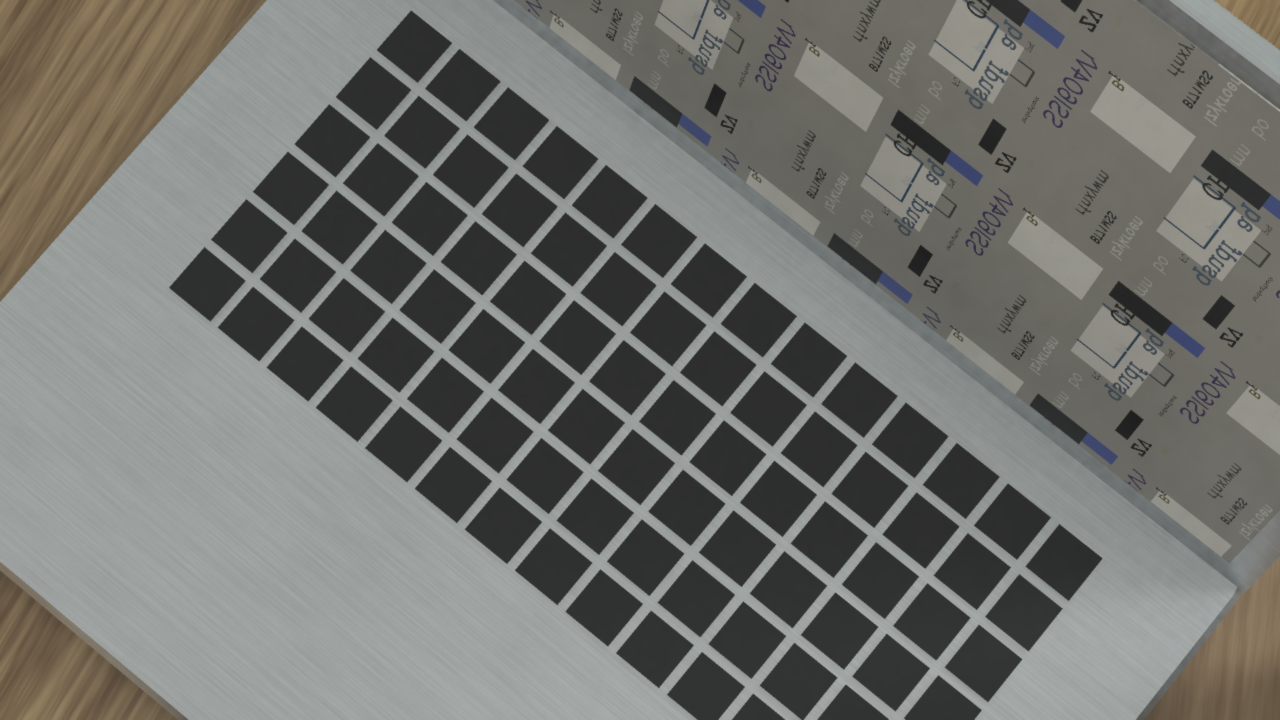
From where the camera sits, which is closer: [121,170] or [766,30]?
[766,30]

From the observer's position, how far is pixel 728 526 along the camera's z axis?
0.951 m

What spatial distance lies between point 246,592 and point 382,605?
0.040 meters

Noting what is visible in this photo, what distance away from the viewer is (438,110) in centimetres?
97.8

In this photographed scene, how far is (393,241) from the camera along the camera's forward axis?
96.8 centimetres

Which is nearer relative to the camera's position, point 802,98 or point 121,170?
point 802,98

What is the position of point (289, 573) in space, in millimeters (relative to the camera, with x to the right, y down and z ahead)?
(-102, 62, 949)

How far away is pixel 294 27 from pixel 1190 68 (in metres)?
0.307

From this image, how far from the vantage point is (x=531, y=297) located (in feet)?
3.166

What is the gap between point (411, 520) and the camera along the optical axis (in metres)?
0.952

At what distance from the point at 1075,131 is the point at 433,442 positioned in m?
0.224

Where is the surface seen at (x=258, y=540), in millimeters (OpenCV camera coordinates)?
(-111, 53, 951)

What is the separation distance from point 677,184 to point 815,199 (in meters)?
0.049

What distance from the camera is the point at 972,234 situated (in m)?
0.905

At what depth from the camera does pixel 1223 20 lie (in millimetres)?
778

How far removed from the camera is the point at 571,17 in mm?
962

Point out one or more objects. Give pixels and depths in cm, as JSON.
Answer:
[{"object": "laptop", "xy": [664, 363], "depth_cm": 96.2}]
